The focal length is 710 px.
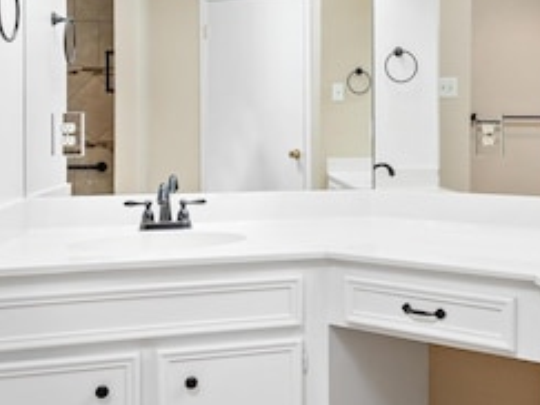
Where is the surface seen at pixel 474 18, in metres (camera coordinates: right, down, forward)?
(0.65, -0.58, 2.15)

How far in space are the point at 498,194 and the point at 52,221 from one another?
1.41 metres

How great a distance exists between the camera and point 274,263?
1952 mm

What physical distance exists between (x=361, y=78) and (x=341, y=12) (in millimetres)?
238

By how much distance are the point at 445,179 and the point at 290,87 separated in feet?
2.01

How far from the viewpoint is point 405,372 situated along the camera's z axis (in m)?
2.36

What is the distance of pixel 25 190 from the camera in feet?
7.76

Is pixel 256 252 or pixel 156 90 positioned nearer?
pixel 256 252

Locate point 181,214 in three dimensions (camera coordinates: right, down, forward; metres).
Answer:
(-0.26, 0.03, 2.37)

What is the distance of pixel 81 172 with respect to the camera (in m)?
2.46

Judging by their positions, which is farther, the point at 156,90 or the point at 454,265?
the point at 156,90

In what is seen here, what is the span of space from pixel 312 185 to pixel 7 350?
102 cm

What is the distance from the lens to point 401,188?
7.84ft

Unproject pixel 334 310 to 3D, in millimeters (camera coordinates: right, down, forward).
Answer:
(183, 289, 1961)

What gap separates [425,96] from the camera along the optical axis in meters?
2.28

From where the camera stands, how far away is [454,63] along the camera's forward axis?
2.21 metres

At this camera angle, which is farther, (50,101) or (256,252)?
(50,101)

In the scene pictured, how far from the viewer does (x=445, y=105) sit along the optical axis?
2247mm

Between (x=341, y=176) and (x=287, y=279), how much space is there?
2.00 feet

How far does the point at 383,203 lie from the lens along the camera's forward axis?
2.43 m

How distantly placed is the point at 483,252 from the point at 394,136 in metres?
0.68
